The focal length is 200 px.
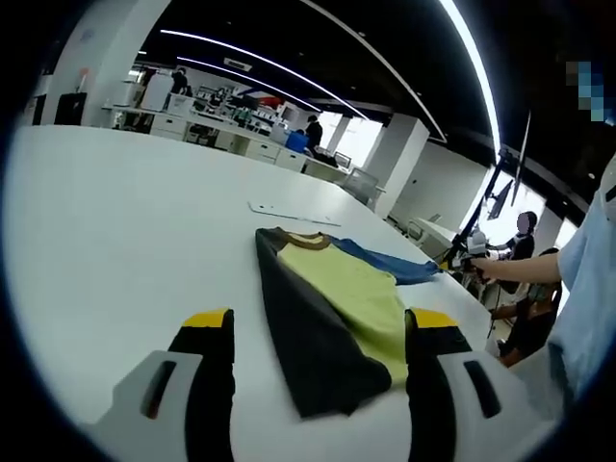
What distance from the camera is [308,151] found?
2763mm

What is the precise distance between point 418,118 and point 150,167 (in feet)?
16.197

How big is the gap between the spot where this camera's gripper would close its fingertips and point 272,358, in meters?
0.108

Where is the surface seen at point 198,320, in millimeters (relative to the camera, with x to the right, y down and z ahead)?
(-63, 51, 85)

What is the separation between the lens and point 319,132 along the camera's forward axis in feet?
14.083

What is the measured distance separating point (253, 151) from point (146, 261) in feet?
7.364

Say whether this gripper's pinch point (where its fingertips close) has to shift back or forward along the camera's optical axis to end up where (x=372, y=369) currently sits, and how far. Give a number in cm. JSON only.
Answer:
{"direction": "forward", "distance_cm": 3.9}

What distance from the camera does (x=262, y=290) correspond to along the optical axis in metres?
0.254

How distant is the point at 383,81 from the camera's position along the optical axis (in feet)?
10.228

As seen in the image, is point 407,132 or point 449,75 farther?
point 407,132

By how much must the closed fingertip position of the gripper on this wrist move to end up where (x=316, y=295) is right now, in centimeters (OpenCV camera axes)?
(0.1, 4.1, 12.8)

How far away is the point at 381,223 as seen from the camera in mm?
940

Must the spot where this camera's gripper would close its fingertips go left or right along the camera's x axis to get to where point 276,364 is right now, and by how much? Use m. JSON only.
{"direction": "left", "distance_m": 0.039}

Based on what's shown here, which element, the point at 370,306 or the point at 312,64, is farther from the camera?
the point at 312,64

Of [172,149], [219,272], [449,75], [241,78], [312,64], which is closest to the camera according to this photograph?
[219,272]

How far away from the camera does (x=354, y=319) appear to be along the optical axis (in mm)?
244

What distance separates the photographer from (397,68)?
7.826 feet

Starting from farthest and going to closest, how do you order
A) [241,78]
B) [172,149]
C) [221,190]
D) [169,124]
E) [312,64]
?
[241,78] → [312,64] → [169,124] → [172,149] → [221,190]

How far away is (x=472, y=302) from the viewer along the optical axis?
0.540 m

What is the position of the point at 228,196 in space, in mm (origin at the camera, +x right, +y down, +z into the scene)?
(-218, -68, 462)

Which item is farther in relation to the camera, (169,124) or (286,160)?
(286,160)

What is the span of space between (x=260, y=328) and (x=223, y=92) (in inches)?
250.12

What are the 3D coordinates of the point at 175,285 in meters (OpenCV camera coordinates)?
(-0.166, 0.071, 0.188)

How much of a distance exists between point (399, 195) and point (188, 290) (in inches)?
216.71

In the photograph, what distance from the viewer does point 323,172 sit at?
2.976 meters

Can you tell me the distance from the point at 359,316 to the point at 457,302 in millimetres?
468

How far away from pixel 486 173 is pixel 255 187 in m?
5.239
